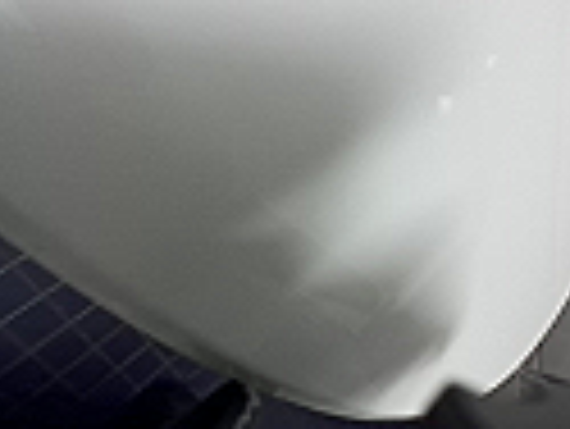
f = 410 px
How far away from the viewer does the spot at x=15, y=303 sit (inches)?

19.2 in.

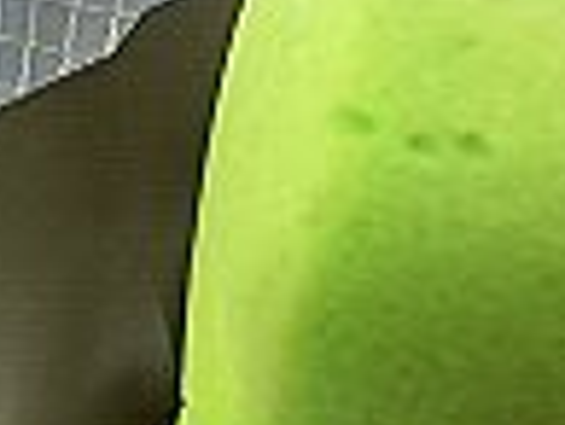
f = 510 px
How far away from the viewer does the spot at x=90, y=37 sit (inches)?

20.4 in.

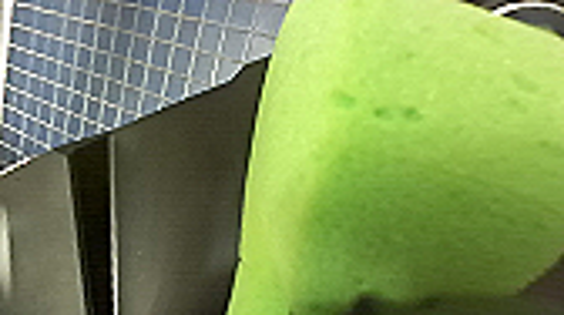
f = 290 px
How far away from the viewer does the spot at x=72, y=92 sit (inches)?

26.4 in.

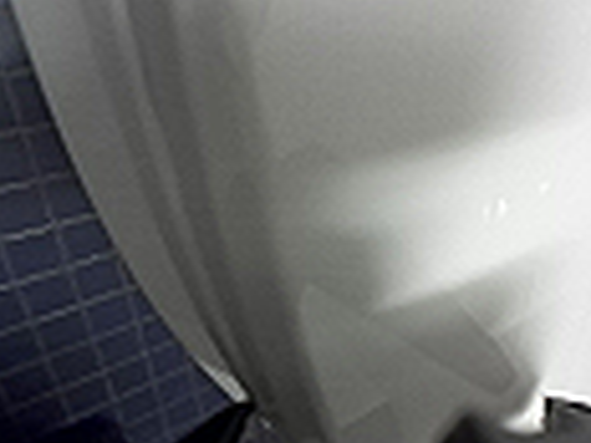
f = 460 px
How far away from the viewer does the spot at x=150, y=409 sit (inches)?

24.9 in.

